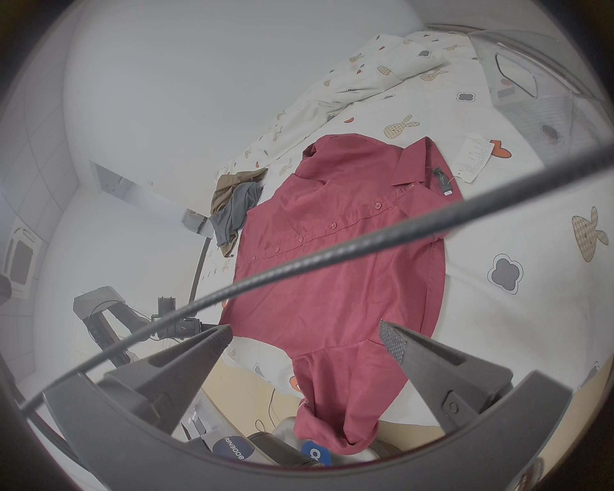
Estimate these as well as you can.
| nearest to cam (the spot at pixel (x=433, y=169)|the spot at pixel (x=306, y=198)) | spot at pixel (x=433, y=169) |
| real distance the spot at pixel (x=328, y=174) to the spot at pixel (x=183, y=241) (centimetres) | 380.0 |
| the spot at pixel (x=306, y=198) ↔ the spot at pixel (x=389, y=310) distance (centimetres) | 27.2 |
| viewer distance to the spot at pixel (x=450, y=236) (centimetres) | 17.5 |
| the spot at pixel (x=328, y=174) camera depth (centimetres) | 33.5 |
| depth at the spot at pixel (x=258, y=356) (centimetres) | 35.2 |
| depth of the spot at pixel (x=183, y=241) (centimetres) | 304.0 |
